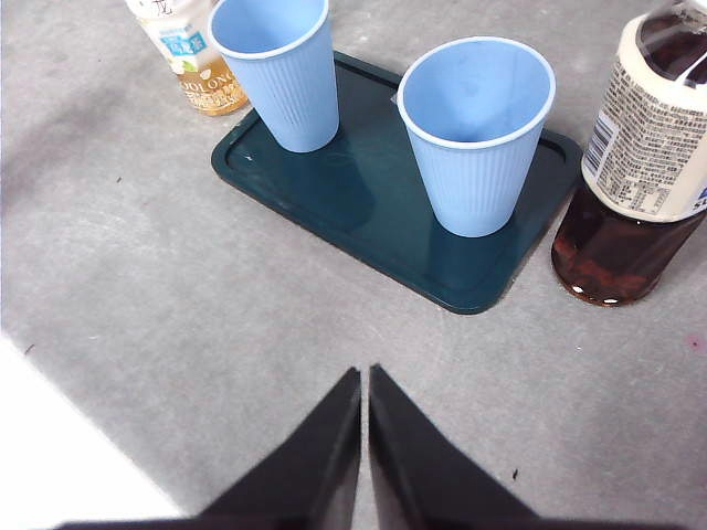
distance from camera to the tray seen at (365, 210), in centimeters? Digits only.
37.7
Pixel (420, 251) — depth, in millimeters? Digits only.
352
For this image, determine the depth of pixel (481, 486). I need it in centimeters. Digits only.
7.3
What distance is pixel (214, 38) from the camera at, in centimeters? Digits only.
33.2
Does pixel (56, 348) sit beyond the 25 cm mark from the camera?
Yep.
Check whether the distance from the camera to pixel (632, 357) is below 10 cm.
Nope.
